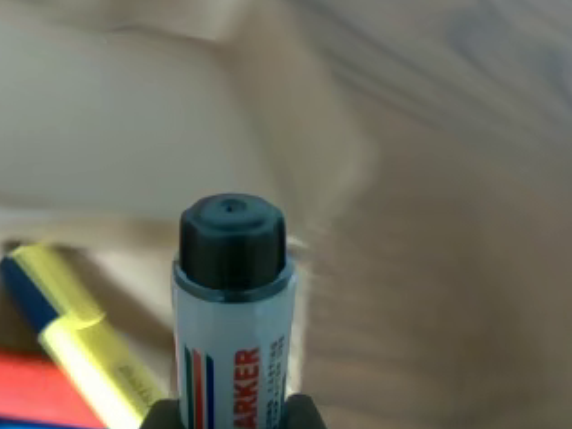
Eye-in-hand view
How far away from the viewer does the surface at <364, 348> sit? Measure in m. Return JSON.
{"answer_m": 0.333}

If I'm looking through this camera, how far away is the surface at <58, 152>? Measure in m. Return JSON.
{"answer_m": 0.250}

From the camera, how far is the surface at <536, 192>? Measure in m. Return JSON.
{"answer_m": 0.423}

